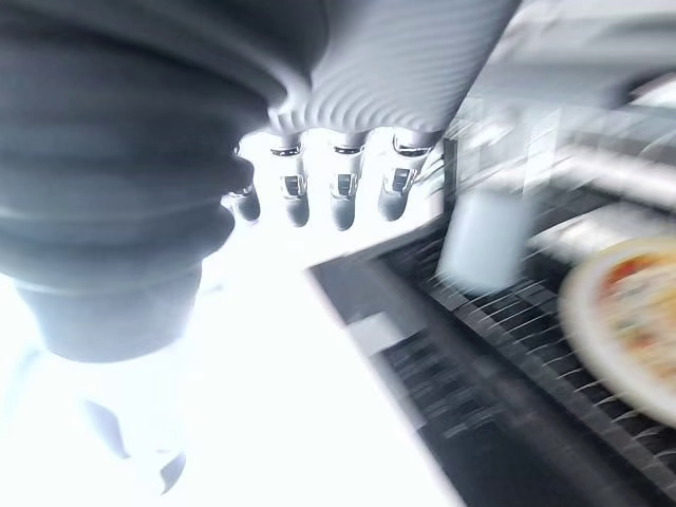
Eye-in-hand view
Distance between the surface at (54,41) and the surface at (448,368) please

15.8 in

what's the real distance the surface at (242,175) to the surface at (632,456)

16.3 in

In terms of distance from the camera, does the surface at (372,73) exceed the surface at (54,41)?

yes

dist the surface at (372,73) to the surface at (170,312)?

2.7 in

